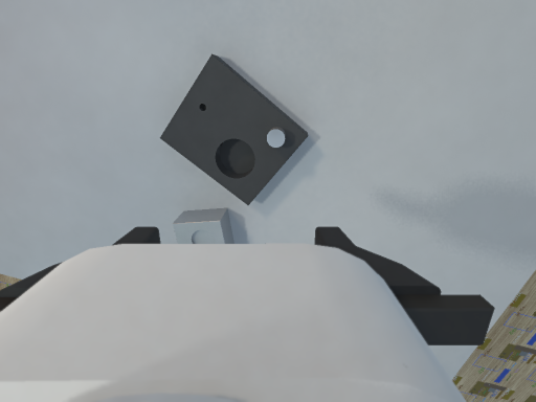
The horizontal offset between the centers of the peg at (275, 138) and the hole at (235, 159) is 2 in.
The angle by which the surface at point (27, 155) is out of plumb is 90°.
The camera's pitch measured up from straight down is 23°.
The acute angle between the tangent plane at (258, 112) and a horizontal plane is 0°.
